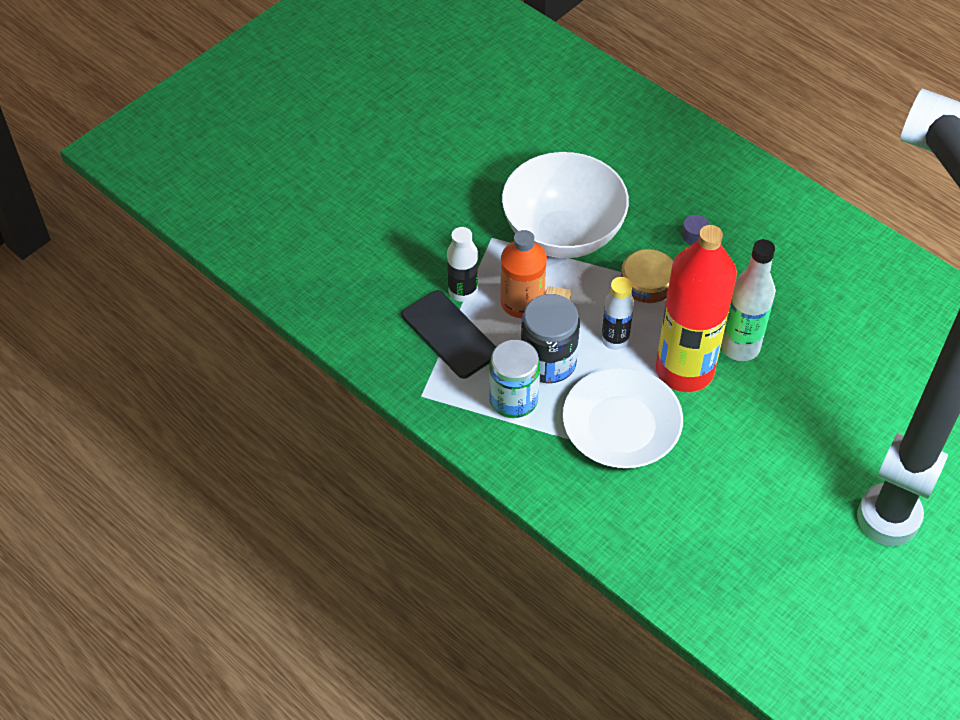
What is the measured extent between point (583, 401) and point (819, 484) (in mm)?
355

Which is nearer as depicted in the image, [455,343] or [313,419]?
[455,343]

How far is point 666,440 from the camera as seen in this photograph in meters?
2.107

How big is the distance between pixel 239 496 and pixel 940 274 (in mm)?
1357

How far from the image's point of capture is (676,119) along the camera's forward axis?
8.171ft

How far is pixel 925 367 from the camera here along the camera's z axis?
2198 millimetres

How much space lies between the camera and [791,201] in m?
2.385

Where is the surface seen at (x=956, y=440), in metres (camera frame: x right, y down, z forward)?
(0.687, 0.116, 2.124)

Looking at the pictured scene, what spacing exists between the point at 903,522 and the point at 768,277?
15.11 inches

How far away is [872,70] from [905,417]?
1.580 metres

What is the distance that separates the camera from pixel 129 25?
141.36 inches

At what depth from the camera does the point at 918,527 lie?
6.589ft

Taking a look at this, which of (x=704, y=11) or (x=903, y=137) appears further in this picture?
(x=704, y=11)

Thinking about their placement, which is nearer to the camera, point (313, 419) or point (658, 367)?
point (658, 367)

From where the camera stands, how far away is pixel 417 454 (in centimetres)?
288.9

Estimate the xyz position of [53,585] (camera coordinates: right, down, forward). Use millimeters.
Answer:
(-790, 418, 2730)

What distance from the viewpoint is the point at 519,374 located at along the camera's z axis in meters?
2.062
